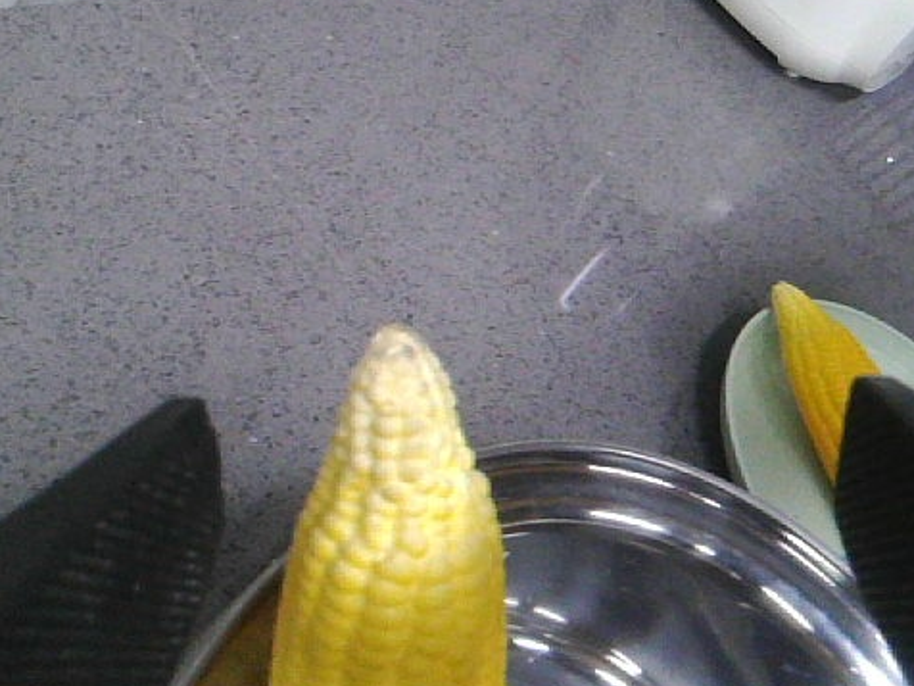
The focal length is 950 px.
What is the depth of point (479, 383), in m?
0.416
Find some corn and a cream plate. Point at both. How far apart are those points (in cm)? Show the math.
Corn: at (392, 612), depth ~ 15.8 cm
Cream plate: at (772, 462), depth ~ 45.4 cm
Gap in the image plane ~ 14.9 cm
Depth gap = 45.4 - 15.8 = 29.6 cm
Total distance = sqrt(gap in the image plane**2 + depth gap**2) = sqrt(14.9**2 + 29.6**2) = 33.1 cm
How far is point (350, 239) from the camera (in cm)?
43.2
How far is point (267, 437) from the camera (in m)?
0.354
